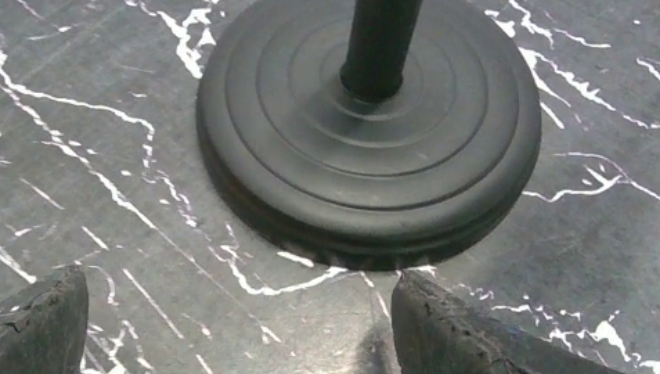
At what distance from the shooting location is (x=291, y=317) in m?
0.17

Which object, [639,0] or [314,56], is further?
[639,0]

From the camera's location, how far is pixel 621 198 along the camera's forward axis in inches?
7.96

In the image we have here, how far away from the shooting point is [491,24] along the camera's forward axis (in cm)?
21.6

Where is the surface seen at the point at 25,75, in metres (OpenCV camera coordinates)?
(-0.111, -0.041, 0.207)

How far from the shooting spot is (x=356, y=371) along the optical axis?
0.17 meters

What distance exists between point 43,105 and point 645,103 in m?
0.21

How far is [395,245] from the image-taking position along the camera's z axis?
6.84 inches

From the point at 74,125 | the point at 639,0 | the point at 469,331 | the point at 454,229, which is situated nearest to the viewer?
the point at 469,331

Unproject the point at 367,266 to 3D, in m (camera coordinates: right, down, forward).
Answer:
(0.010, 0.024, 0.180)

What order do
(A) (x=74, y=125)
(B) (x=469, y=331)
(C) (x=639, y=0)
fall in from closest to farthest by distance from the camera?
(B) (x=469, y=331)
(A) (x=74, y=125)
(C) (x=639, y=0)

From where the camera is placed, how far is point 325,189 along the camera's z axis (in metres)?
0.18

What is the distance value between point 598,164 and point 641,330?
0.183 feet

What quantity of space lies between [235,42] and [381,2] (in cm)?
6.1

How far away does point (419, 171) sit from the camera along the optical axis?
0.599 feet

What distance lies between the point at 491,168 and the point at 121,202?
11.5 centimetres

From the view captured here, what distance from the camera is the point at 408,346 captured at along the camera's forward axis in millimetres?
137

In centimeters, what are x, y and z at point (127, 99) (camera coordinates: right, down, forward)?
(-7.2, -3.1, 20.6)

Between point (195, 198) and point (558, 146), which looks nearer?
point (195, 198)

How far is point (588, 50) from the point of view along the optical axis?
0.23 meters

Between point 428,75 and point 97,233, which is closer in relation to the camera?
point 97,233

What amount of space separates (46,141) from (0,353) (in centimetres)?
12.2

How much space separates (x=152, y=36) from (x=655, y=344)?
0.630ft
